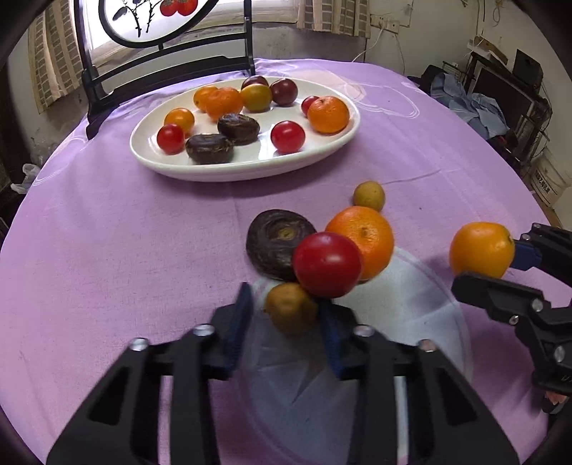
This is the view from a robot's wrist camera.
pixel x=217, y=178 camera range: 0.148 m
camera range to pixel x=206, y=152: 0.162 m
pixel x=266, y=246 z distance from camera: 0.120 m
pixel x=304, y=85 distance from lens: 0.265 m
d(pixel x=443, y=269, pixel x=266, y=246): 0.134 m
